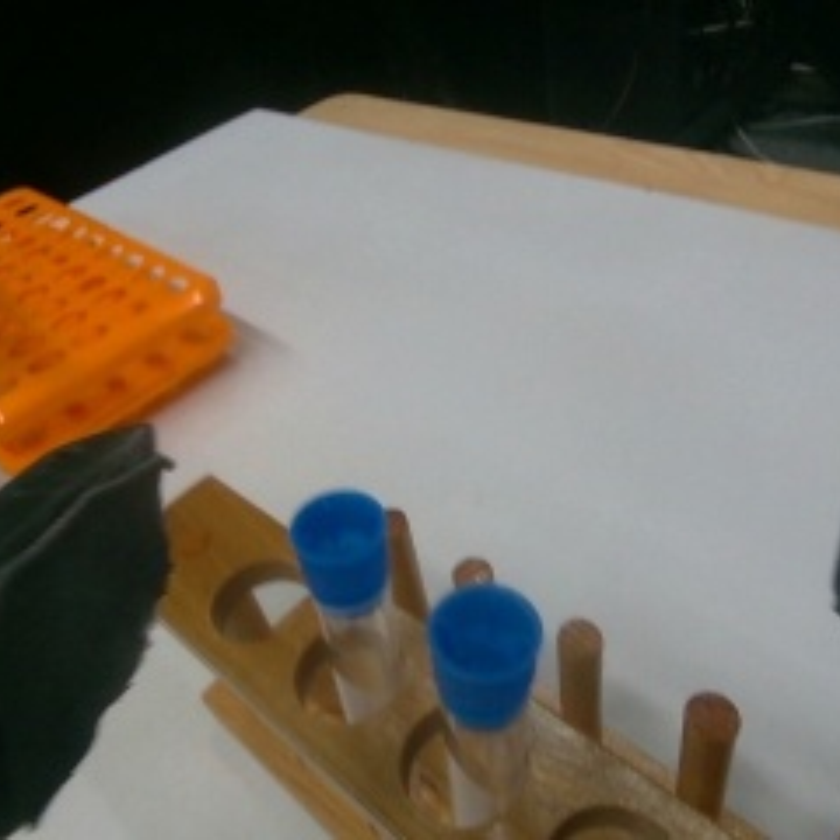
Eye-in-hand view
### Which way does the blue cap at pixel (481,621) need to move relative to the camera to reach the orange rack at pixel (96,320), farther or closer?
farther

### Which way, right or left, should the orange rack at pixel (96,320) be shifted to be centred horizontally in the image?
right

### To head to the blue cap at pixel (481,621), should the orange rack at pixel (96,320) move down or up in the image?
down

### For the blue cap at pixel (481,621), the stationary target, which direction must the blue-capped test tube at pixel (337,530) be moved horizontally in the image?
right

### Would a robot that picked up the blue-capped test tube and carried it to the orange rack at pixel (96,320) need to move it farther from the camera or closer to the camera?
farther

